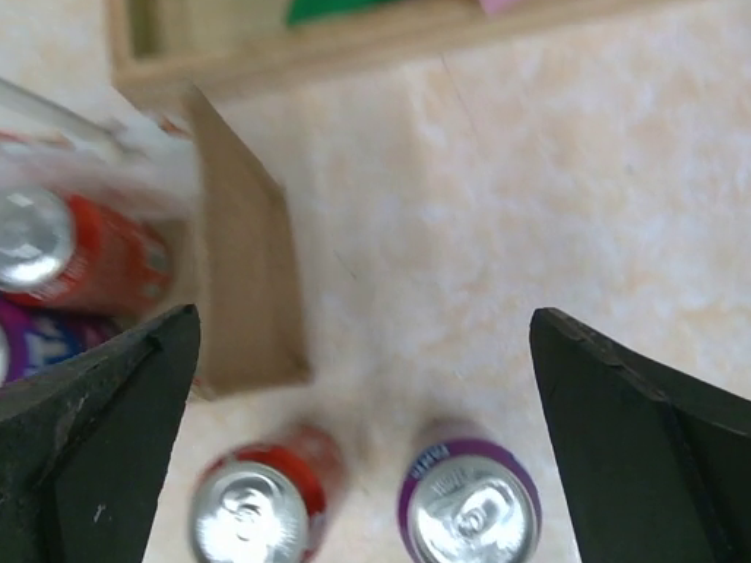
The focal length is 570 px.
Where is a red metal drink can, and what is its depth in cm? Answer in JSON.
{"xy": [53, 250], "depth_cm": 28.3}
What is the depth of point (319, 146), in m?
0.406
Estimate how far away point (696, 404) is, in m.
0.084
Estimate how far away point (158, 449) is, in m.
0.122
